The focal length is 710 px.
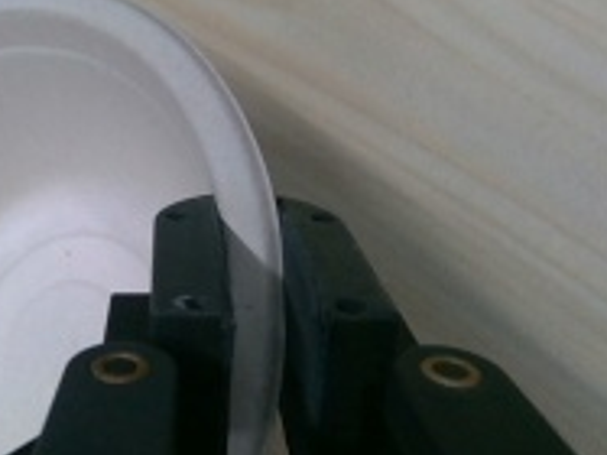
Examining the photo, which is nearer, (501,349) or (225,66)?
(501,349)

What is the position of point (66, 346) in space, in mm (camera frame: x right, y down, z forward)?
(-50, 25, 144)

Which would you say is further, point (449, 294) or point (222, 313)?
point (449, 294)

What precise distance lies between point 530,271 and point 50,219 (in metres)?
0.101

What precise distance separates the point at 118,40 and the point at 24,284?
75 mm

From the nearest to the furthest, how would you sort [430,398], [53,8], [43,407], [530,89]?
[430,398]
[53,8]
[43,407]
[530,89]

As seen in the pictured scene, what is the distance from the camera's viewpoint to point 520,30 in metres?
0.165

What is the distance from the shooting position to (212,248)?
86 millimetres

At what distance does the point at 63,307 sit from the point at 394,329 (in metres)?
0.096

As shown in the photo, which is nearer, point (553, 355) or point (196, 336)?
point (196, 336)

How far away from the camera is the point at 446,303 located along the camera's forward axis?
149mm

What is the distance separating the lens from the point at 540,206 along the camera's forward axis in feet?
0.500

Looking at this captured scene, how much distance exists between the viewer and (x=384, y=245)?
6.07 inches

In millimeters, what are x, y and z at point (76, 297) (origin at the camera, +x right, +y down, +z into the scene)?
(-50, 15, 149)

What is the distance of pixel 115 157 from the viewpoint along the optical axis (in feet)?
0.460

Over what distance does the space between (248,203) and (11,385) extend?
87 mm

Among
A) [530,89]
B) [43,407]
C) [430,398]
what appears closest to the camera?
[430,398]

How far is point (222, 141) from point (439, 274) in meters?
0.072

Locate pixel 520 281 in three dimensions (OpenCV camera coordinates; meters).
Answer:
(0.041, 0.010, 0.149)

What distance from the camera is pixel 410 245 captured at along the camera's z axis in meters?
0.154

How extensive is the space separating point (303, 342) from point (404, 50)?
104 millimetres

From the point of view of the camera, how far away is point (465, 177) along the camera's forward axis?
0.513ft

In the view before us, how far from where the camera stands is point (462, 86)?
16.3cm
